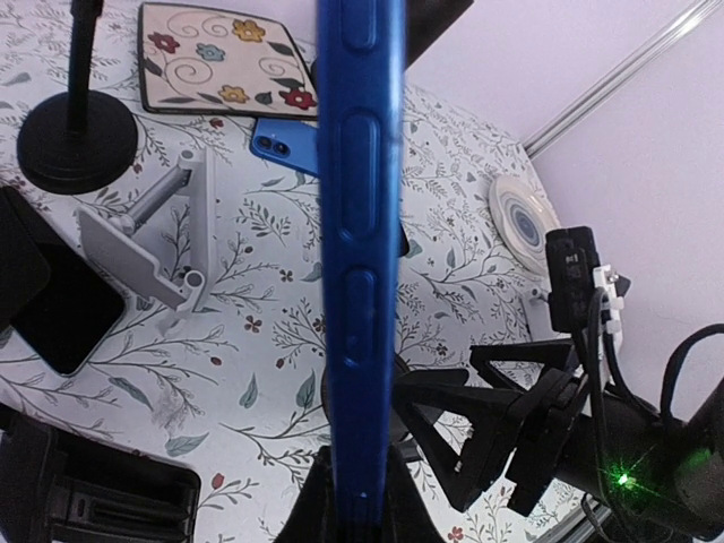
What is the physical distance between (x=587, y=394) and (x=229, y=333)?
0.238 metres

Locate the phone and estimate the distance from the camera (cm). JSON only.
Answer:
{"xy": [353, 260], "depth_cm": 4.7}

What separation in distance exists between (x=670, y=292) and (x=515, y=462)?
62.6 centimetres

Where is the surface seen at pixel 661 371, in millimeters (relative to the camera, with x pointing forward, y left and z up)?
(538, -554, -193)

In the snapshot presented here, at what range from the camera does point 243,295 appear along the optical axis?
291 millimetres

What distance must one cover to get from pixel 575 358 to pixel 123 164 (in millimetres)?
379

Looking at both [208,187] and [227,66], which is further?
[227,66]

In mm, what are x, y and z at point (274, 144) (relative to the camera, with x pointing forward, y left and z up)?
(371, 85, 123)

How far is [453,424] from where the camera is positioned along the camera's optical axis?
0.341m

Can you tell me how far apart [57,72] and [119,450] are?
35.3cm

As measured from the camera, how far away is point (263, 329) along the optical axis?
28.7 cm

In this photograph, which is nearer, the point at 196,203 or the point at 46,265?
the point at 46,265

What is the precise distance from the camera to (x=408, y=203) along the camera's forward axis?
0.456 meters

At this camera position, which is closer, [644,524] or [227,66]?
[644,524]

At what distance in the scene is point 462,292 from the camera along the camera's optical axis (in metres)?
0.434

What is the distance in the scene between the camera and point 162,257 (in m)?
0.266

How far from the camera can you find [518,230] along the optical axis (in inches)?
22.21

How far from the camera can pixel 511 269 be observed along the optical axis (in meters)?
0.518
